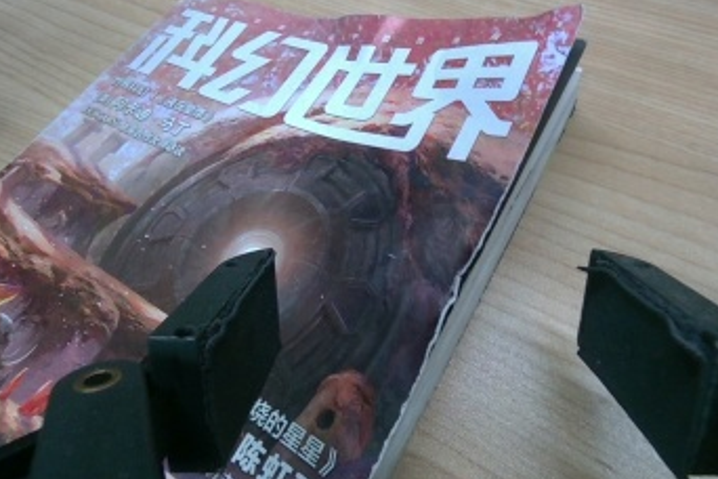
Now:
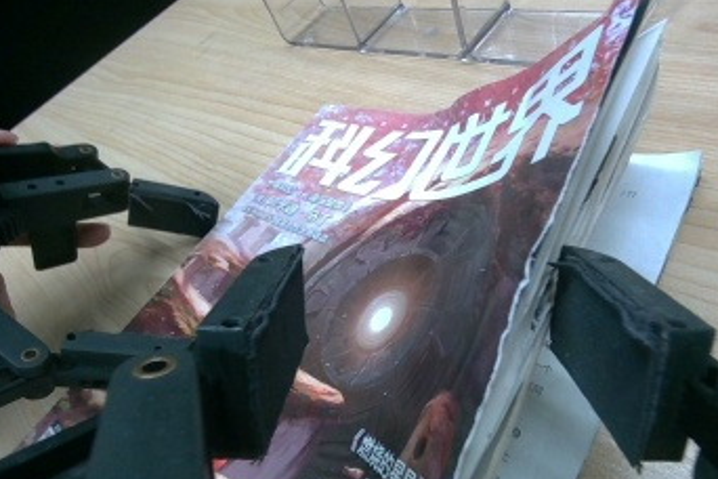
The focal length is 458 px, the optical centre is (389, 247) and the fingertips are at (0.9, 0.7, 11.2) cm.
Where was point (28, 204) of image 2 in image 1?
out of view
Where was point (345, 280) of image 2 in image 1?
[204, 204]
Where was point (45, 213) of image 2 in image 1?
out of view
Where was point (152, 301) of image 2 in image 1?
out of view
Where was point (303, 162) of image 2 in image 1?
[159, 59]
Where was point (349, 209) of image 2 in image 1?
[211, 119]
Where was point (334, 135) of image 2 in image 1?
[199, 29]
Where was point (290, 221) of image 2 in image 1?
[140, 128]
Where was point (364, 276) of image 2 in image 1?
[228, 203]
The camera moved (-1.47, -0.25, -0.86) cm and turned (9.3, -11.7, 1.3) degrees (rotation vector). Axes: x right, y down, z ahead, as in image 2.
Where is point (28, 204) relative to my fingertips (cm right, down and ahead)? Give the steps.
In image 1: out of view, so can't triangulate
Depth ≈ 18.7 cm
Right of the camera ≈ -14.9 cm
Down from the camera ≈ -1.8 cm
Offset = (right, down, depth) - fingertips = (-14.9, -1.8, 18.7) - (0.9, 0.7, 11.2) = (-15.8, -2.5, 7.5) cm
Between the fingers? no
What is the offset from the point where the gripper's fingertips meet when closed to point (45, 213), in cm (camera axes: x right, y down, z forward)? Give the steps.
In image 1: out of view, so can't triangulate
Depth ≈ 19.4 cm
Right of the camera ≈ -14.8 cm
Down from the camera ≈ -1.5 cm
Offset = (right, down, depth) - fingertips = (-14.8, -1.5, 19.4) - (0.9, 0.7, 11.2) = (-15.7, -2.2, 8.2) cm
Between the fingers? no
